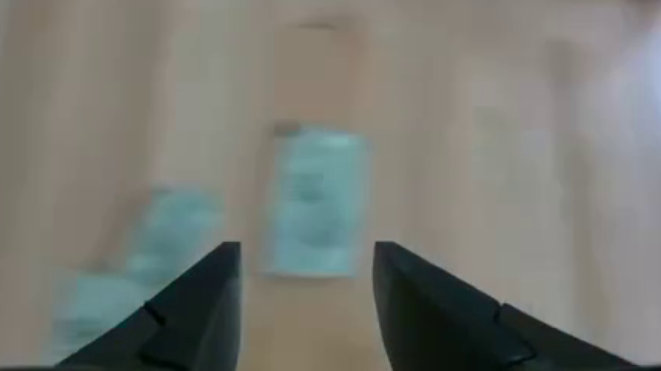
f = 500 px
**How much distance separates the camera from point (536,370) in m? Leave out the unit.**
0.059

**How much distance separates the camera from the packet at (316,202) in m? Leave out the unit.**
0.199

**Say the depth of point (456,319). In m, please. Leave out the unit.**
0.073

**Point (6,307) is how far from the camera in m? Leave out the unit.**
0.161

